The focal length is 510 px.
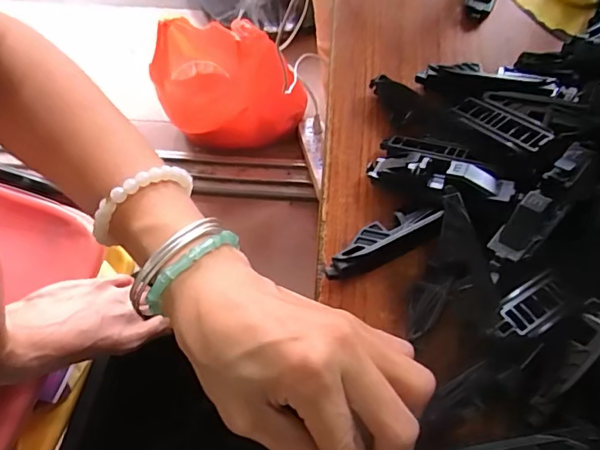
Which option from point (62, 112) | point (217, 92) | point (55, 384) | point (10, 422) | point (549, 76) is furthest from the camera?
point (217, 92)

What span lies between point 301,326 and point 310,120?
82.0 centimetres

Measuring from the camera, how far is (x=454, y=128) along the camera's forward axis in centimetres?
28.8

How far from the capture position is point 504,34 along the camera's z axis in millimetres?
341

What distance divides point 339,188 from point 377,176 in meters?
0.024

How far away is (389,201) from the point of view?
280 millimetres

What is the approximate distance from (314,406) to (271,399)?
2.4cm

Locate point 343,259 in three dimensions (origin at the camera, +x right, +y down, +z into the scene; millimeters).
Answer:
(23, 18, 259)

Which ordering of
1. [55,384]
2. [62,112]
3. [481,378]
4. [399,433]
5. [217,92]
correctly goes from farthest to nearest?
[217,92] > [55,384] > [62,112] > [481,378] > [399,433]

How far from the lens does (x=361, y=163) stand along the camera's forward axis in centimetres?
30.0

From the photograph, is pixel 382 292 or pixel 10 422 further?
pixel 10 422

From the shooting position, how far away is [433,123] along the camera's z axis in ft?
0.970

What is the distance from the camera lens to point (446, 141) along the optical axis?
0.941 ft

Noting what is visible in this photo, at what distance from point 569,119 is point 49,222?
46.3 centimetres

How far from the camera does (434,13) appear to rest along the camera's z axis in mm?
359

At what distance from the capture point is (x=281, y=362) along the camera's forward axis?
0.658ft

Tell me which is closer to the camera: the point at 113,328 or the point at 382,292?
the point at 382,292

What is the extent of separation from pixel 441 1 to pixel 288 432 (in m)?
0.306

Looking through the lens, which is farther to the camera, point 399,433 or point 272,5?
point 272,5

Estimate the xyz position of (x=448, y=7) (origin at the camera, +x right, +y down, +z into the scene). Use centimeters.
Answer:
(10.6, -15.6, 35.7)

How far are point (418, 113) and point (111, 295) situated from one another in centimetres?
33.4

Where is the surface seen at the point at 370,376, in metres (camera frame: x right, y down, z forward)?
(0.029, 0.063, 0.210)

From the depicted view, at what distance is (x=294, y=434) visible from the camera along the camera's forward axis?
22.1cm
